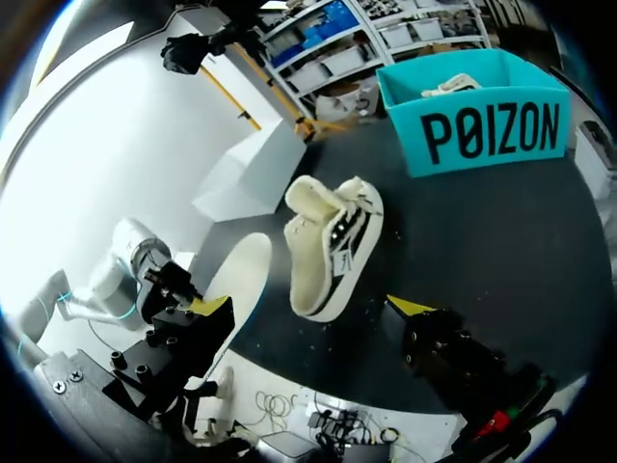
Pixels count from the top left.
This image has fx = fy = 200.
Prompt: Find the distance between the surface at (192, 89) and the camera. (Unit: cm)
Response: Its depth is about 140.2 centimeters.

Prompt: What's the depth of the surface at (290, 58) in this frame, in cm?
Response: I'd say 166.5 centimeters.

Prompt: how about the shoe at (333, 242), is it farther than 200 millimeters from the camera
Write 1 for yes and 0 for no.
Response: 1

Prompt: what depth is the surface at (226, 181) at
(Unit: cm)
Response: Close to 80.7 centimeters.

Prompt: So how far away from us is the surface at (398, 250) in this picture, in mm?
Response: Estimated at 296 millimeters.

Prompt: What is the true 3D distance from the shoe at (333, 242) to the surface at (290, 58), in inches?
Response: Just about 93.5 inches.

